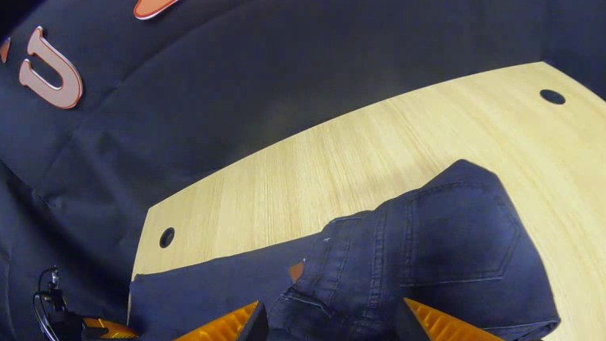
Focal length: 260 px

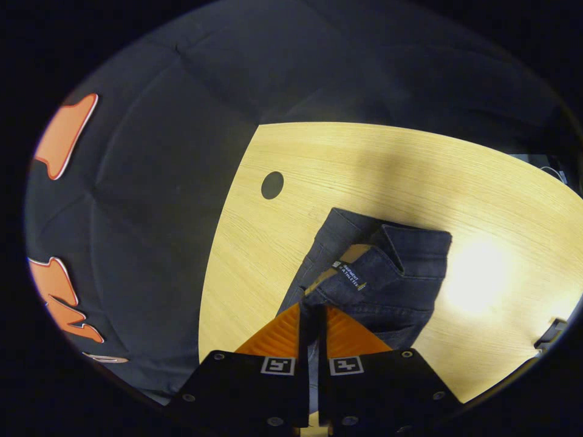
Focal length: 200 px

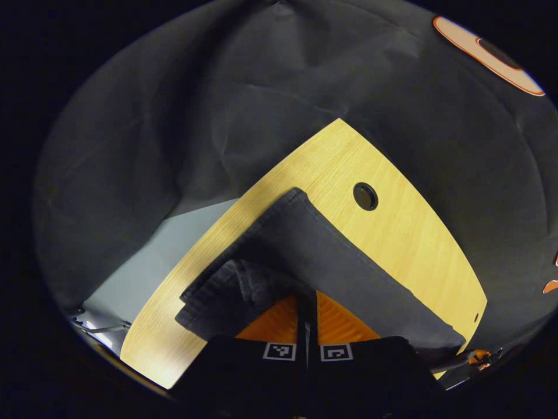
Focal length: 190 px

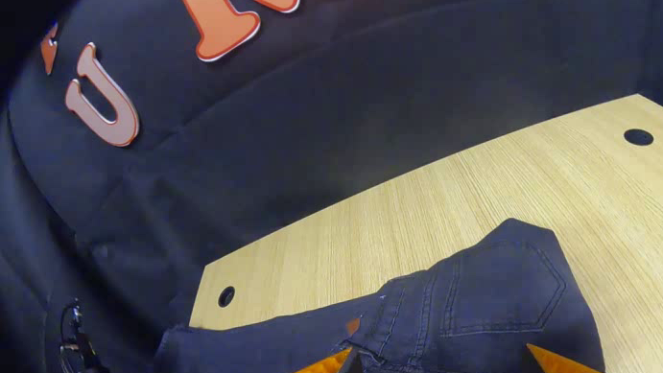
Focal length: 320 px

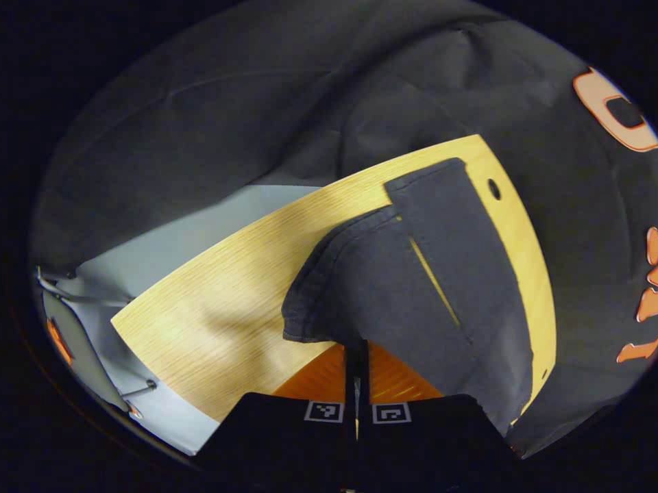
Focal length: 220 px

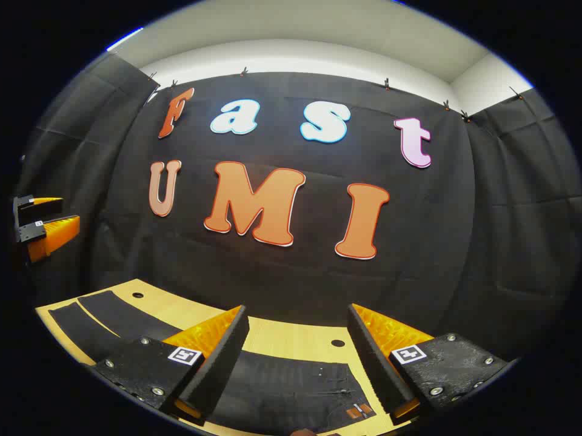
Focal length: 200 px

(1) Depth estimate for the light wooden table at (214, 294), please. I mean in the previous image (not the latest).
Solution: 6.5 in
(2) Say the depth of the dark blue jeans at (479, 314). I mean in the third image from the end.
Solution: 9.7 in
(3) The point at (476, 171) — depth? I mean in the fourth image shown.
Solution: 18.5 in
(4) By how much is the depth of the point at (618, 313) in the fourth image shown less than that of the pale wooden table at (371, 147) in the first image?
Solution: 8.8 in
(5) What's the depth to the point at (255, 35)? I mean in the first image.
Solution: 13.3 in
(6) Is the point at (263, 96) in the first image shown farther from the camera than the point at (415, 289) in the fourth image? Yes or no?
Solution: Yes
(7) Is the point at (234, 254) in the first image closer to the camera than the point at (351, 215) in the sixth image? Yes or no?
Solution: Yes
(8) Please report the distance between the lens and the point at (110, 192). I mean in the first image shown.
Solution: 23.2 in
